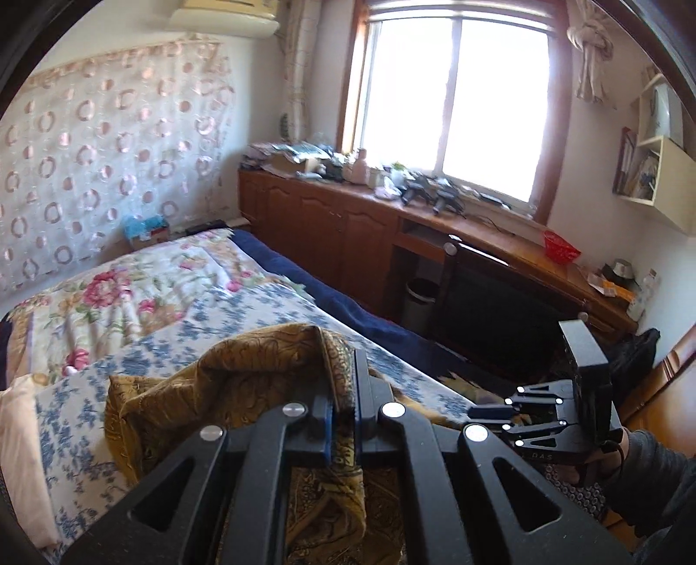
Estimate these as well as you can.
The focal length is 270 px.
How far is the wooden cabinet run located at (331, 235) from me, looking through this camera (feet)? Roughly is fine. Around 5 feet.
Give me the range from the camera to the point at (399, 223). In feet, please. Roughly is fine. Around 4 feet.
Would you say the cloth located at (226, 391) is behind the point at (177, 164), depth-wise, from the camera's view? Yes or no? No.
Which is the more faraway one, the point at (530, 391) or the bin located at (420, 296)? The bin located at (420, 296).
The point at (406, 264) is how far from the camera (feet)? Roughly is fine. Around 5 feet.
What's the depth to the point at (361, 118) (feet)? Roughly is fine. Around 6 feet.
